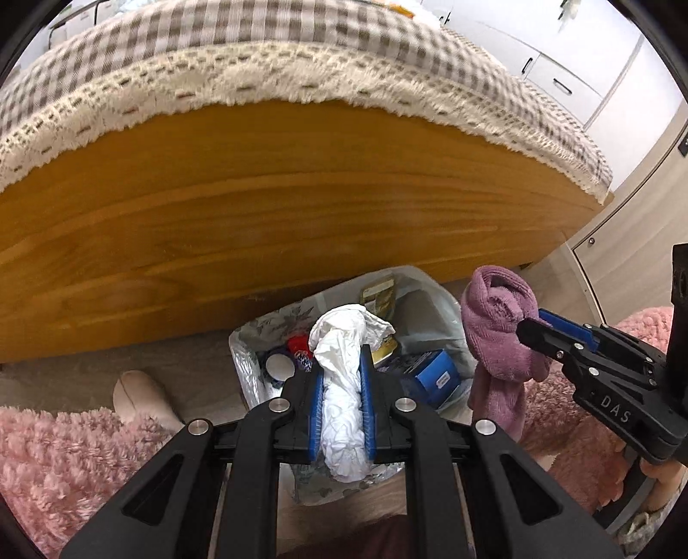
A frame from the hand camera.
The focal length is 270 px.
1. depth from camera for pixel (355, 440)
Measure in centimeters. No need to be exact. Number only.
8
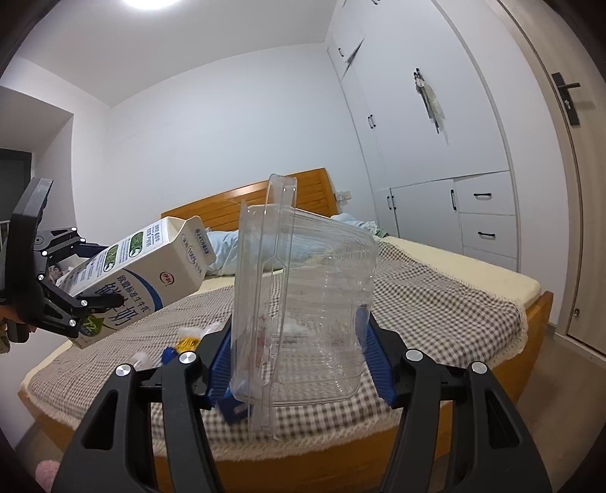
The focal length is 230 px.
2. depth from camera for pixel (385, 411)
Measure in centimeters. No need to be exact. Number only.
28
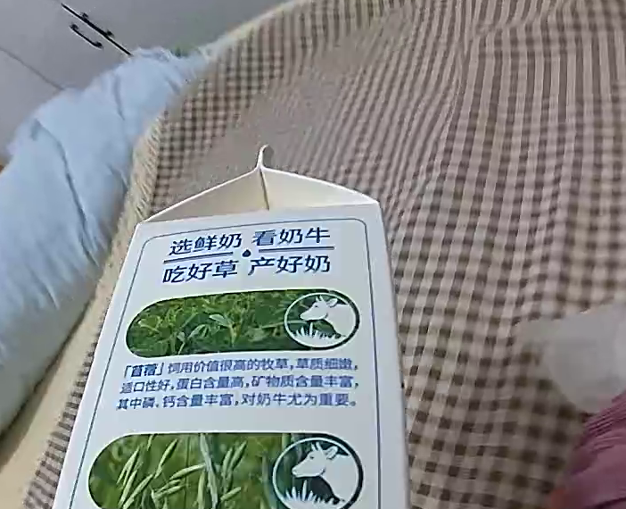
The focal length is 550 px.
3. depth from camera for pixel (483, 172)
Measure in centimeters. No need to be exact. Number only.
40
